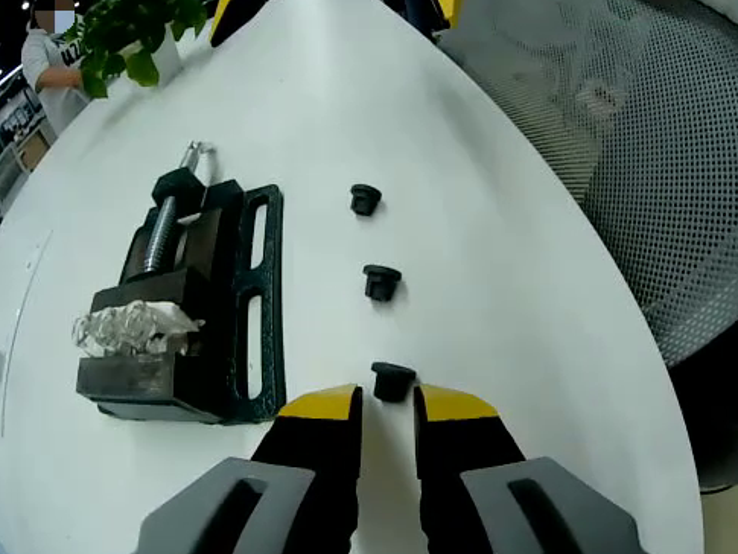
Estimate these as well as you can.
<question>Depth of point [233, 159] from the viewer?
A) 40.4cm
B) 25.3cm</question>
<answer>B</answer>
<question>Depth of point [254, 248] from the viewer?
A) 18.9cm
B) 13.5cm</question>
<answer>A</answer>
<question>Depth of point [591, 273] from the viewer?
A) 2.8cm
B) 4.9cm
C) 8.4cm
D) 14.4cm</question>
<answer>D</answer>
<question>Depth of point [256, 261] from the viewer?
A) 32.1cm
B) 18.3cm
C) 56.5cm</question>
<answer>B</answer>
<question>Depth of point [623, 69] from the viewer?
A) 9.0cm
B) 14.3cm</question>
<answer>B</answer>
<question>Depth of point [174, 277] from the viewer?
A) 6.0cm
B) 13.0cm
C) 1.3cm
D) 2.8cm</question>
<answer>B</answer>
